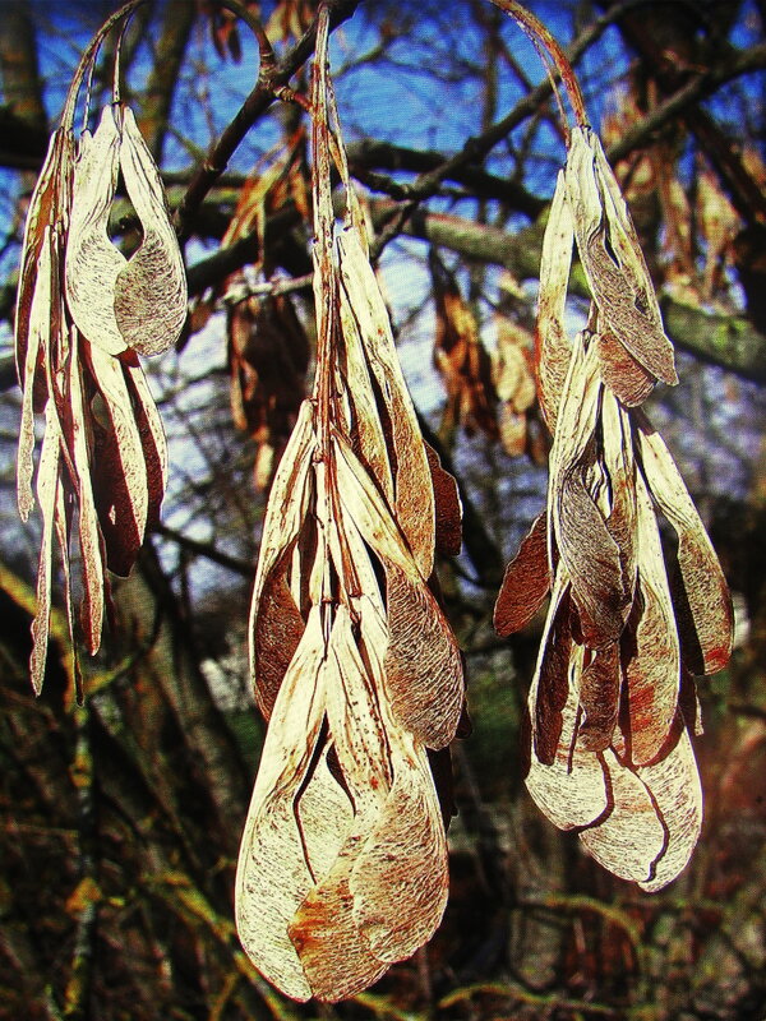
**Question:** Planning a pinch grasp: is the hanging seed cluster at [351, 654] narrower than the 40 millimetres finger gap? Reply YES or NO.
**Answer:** YES

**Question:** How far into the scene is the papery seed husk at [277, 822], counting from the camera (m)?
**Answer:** 0.140

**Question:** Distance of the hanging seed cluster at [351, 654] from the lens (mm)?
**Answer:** 142

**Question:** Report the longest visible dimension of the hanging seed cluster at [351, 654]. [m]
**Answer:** 0.097

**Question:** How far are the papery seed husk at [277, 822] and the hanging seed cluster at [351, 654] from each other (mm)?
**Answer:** 18

